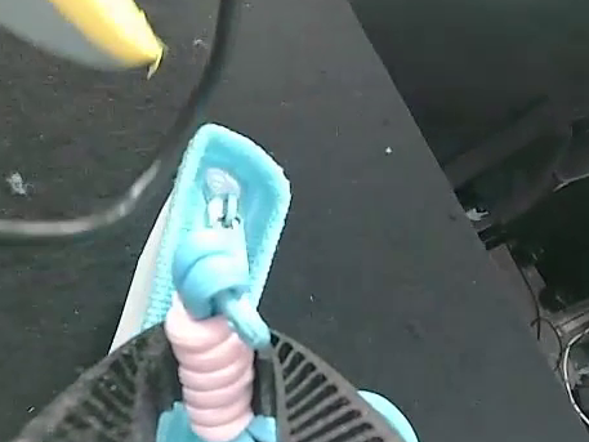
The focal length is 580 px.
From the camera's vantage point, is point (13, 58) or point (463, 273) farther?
point (463, 273)

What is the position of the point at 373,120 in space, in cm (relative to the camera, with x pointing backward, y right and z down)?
(-53.1, 6.9, -8.9)

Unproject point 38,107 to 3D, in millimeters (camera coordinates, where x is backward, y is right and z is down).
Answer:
(-366, -163, -72)

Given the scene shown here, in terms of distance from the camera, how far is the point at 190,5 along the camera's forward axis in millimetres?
473

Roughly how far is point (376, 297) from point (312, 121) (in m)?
0.154

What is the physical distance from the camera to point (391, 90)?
563 mm

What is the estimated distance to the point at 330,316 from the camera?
1.360 feet

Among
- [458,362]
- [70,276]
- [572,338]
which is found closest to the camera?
[70,276]

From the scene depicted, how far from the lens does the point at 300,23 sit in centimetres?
53.6

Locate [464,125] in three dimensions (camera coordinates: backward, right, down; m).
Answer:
(-0.794, 0.222, -0.124)

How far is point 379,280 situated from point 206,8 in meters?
0.260

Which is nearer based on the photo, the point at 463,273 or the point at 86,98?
the point at 86,98

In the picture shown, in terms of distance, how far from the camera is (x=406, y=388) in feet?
1.385

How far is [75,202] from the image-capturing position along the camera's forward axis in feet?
1.149

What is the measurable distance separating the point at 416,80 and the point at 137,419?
30.47 inches

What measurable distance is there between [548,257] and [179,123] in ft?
4.143

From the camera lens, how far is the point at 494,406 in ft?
1.502

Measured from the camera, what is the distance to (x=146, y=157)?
0.390 metres

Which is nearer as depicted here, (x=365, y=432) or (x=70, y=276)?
(x=365, y=432)

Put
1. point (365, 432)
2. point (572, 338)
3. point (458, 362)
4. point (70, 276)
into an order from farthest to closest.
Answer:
point (572, 338)
point (458, 362)
point (70, 276)
point (365, 432)

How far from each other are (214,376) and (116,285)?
0.795 ft

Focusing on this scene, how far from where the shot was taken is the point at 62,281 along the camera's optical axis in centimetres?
32.6

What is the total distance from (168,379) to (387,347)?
332mm
